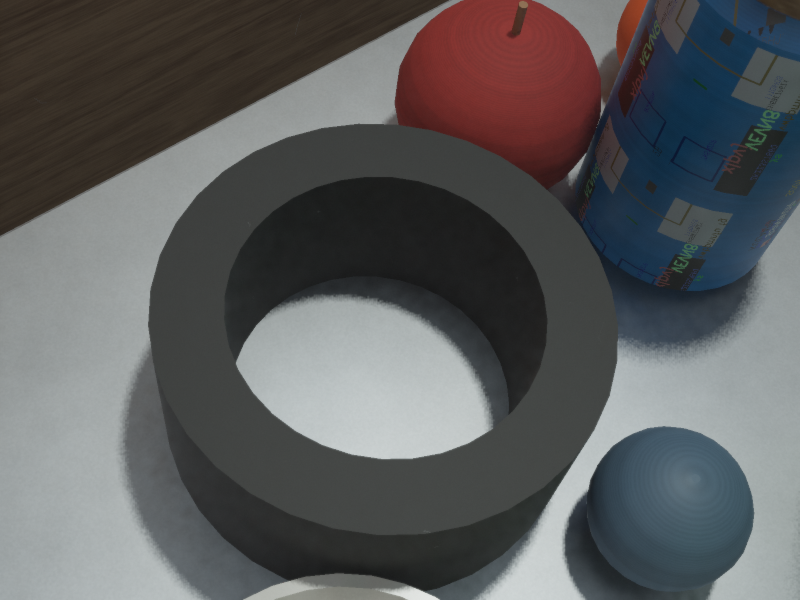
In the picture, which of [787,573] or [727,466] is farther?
[787,573]

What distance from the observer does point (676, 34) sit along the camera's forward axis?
25.5cm

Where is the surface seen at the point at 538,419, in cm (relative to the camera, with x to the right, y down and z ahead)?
(3.1, 2.7, 24.6)

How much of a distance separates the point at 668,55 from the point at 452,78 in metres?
0.060

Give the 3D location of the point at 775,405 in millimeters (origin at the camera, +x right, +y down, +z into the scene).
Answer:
(106, 30, 310)

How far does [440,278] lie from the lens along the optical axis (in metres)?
0.309

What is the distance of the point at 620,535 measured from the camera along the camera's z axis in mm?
256

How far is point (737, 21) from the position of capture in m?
0.238

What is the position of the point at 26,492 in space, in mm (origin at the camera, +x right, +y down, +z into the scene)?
(-94, 48, 275)

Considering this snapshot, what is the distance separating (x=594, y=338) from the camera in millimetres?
259

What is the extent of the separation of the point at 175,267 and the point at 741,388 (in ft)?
0.533

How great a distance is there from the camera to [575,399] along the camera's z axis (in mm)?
250

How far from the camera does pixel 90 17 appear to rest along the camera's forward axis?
59.9 centimetres

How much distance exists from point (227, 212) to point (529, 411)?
0.285 ft

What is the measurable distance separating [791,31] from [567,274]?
74 millimetres

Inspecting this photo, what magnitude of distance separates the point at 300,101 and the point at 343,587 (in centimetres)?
16.4

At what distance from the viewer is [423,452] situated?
0.291 meters

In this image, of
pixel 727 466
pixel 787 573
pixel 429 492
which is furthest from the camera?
pixel 787 573

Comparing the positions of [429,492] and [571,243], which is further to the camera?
[571,243]

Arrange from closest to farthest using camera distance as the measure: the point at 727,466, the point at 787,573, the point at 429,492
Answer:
the point at 429,492, the point at 727,466, the point at 787,573

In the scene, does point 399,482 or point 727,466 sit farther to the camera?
point 727,466

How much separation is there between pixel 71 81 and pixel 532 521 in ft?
1.484

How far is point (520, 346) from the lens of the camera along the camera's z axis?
287mm
